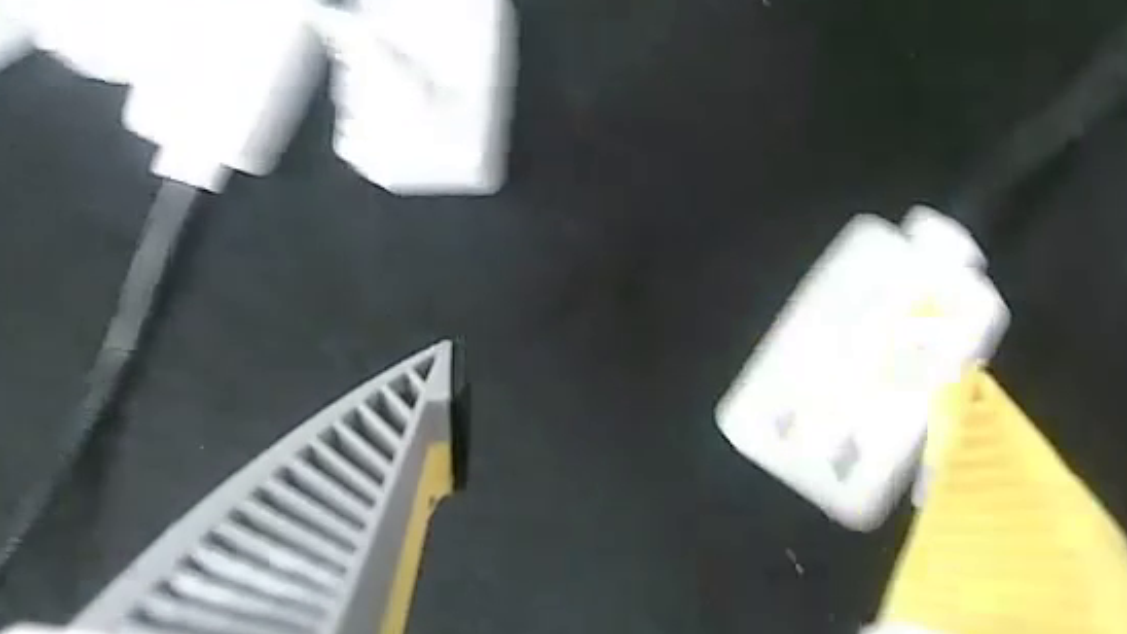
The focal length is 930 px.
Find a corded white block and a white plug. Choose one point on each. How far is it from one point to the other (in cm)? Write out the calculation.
Corded white block: pixel (424, 38), depth ≈ 18.9 cm
White plug: pixel (895, 311), depth ≈ 17.5 cm
Gap across the image ≈ 10.4 cm
Depth gap = 18.9 − 17.5 = 1.4 cm
Distance = √(gap across the image² + depth gap²) = √(10.4² + 1.4²) = 10.5 cm
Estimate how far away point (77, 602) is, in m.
0.20
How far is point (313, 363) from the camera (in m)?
0.20
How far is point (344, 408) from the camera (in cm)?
10.8
